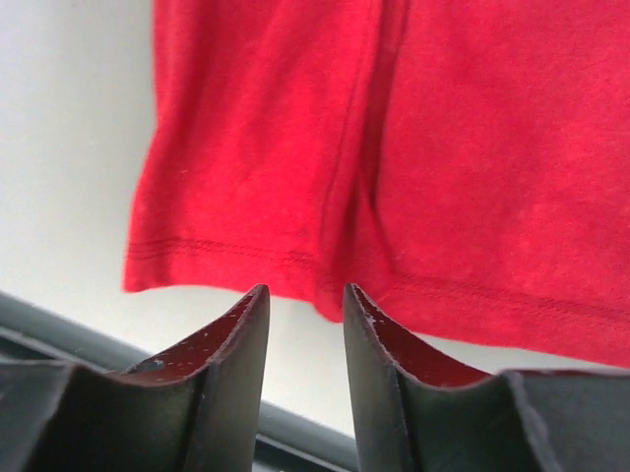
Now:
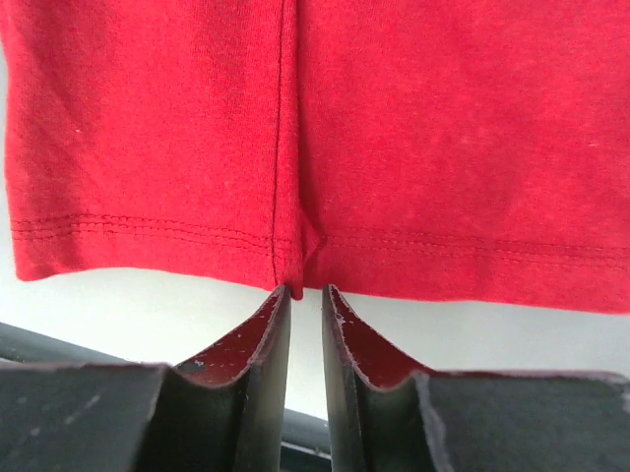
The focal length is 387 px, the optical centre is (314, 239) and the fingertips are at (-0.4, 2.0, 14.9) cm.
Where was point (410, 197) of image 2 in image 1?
[472, 255]
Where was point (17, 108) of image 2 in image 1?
[151, 154]
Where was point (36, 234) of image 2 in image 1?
[141, 254]
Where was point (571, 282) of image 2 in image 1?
[607, 340]
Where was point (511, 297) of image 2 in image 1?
[552, 348]
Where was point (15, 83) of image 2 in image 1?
[156, 135]
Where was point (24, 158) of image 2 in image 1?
[146, 193]
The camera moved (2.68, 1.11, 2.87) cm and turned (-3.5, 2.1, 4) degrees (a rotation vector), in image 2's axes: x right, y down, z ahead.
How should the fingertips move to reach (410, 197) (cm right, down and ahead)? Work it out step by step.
Match in image 1: (472, 255)
Lens distortion: small
Corrected for the turn = (472, 255) rotated by (3.5, -2.1, -4) degrees = (456, 221)
Disparity in x = 456 - 410 = 46 px
Pixels from centre = 456 - 314 = 142 px
Depth = (focal length * move right - pixels from centre * move ahead) / disparity = (387 * 2.68 - 142 * 2.87) / 46 = (1037.16 - 407.54) / 46 = 629.62 / 46 = 13.7 cm
Right of the camera = (x - centre x) * depth / focal length = (410 - 314) * 13.7 / 387 = 3.4 cm
Down from the camera = (y - centre y) * depth / focal length = (197 - 239) * 13.7 / 387 = -1.5 cm
Offset = (right, down, depth) - fingertips = (3.4, -1.5, 13.7) - (-0.4, 2.0, 14.9) = (3.8, -3.5, -1.2) cm
Between the fingers? no
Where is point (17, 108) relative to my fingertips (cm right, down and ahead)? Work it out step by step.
Match in image 1: (151, 154)
Lens distortion: small
Corrected for the turn = (151, 154) rotated by (3.5, -2.1, -4) degrees = (125, 140)
Disparity in x = 125 - 17 = 108 px
Pixels from centre = 125 - 314 = -189 px
Depth = (focal length * move right - pixels from centre * move ahead) / disparity = (387 * 2.68 - (-189) * 2.87) / 108 = (1037.16 - (-542.43)) / 108 = 1579.59 / 108 = 14.6 cm
Right of the camera ≈ -11.4 cm
Down from the camera ≈ -5.0 cm
Offset = (right, down, depth) - fingertips = (-11.4, -5.0, 14.6) - (-0.4, 2.0, 14.9) = (-11.0, -7.0, -0.3) cm
Between the fingers? no
